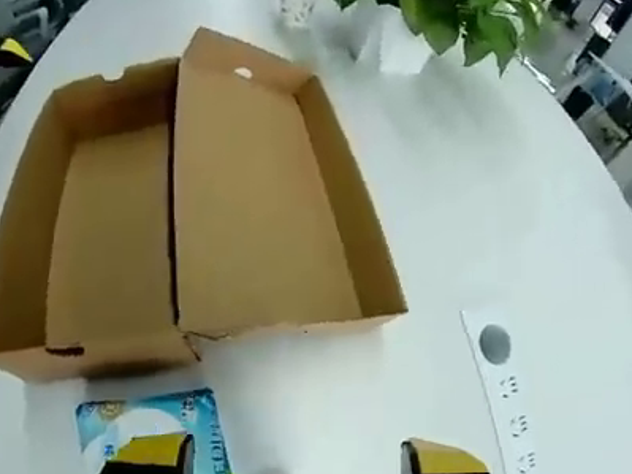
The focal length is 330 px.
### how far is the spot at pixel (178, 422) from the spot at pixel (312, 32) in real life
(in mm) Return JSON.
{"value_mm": 631}

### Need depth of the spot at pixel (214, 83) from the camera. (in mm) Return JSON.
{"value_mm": 302}

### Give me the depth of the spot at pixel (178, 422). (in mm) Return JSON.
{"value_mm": 162}

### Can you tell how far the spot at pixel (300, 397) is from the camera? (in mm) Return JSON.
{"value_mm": 235}

